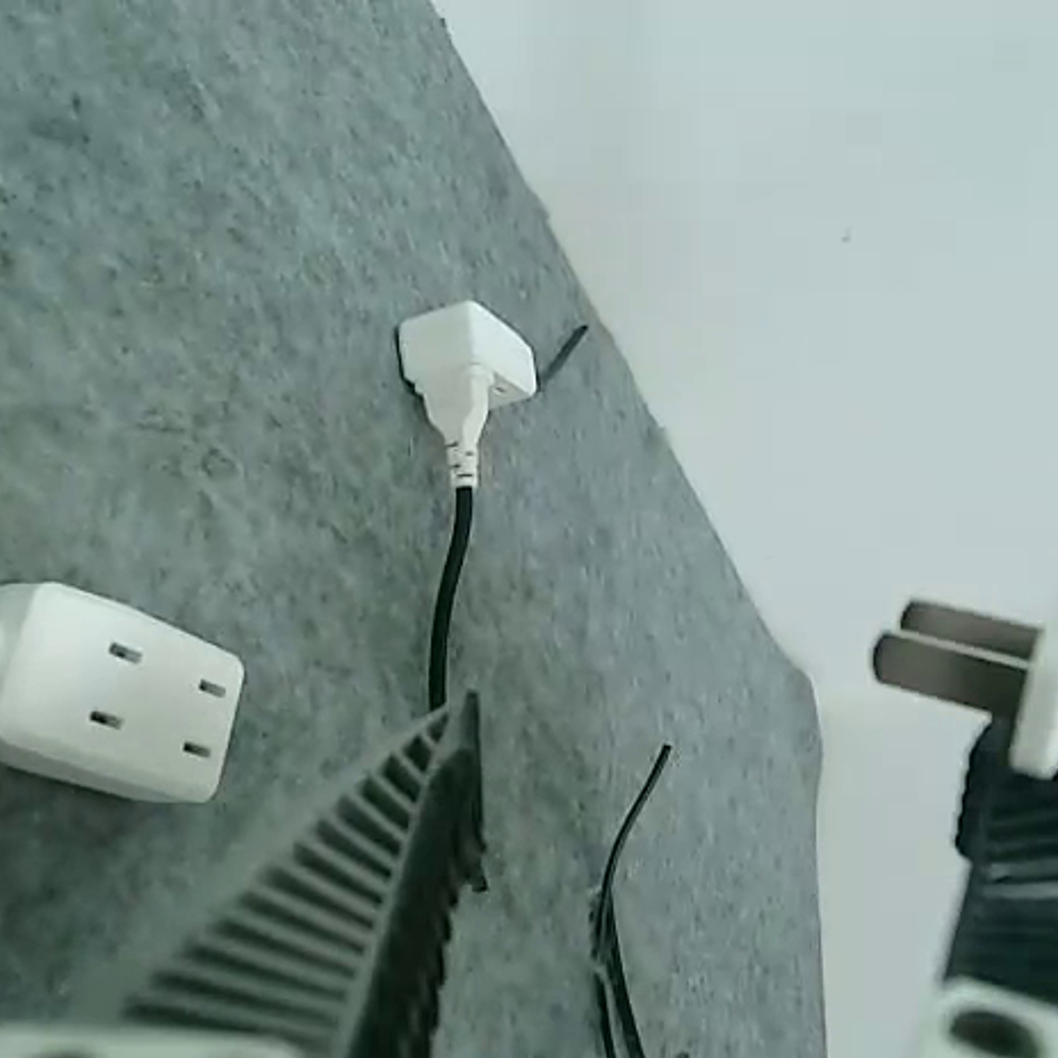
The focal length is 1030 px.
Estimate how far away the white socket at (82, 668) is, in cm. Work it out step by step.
True size ~ 3.1 cm
Endpoints: (50, 779), (104, 597)
Size in the image = sqrt((104 - 50)**2 + (779 - 597)**2) = 190 px
Depth = focal length * true size / size in the image = 1030 * 3.1 / 190 = 16.8 cm
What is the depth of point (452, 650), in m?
0.32
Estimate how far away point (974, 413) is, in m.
0.55
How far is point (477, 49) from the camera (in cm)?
41.4
